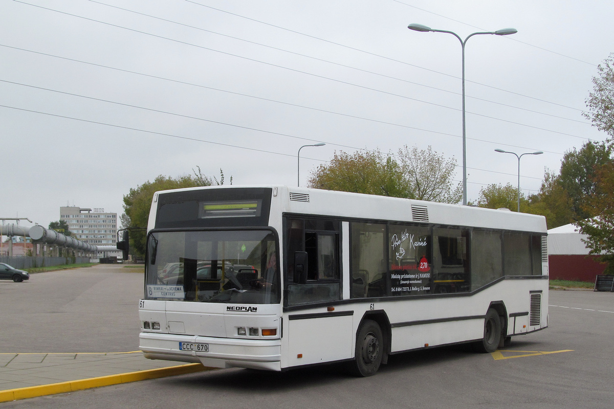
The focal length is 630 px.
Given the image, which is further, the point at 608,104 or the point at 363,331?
the point at 608,104

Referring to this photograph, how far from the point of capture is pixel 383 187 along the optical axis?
137 ft

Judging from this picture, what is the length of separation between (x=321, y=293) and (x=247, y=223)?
1497 mm

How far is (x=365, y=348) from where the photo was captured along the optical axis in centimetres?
978

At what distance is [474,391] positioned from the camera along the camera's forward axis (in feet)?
29.1

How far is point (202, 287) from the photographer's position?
28.5 feet

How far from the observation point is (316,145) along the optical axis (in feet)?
127

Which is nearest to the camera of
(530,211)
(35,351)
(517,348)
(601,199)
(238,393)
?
(238,393)

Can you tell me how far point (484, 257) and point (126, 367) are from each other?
7318 mm

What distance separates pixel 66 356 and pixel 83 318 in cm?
886

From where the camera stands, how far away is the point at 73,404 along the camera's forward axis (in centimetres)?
751

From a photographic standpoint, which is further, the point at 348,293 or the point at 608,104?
the point at 608,104

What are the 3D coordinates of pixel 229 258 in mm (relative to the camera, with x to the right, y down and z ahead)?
(-1052, 740, 8555)

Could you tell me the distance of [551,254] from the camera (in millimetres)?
56219

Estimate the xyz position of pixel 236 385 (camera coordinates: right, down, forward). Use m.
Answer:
(-1.01, 2.61, 9.07)

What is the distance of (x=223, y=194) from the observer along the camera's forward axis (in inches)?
353

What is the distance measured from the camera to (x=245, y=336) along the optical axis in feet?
27.0

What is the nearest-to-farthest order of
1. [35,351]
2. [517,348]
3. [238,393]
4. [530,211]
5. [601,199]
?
[238,393]
[35,351]
[517,348]
[601,199]
[530,211]

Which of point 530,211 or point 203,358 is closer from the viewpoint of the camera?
point 203,358

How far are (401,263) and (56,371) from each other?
18.6 feet

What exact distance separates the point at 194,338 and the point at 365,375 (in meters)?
2.87

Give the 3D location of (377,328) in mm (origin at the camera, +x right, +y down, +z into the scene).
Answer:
(1137, 1999, 10109)

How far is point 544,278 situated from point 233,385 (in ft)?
29.3
